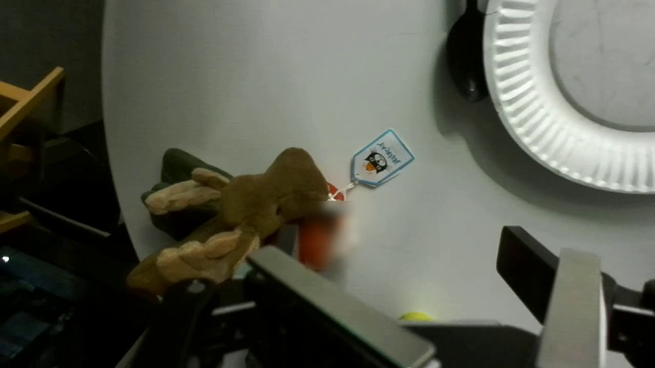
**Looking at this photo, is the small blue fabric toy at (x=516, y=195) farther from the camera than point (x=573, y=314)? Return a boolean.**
not in view

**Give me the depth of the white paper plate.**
approx. 255 mm

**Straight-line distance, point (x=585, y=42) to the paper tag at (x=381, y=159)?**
approx. 158 mm

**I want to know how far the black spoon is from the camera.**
approx. 256 mm

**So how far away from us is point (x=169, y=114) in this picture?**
approx. 344 mm

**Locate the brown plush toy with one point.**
(x=255, y=199)

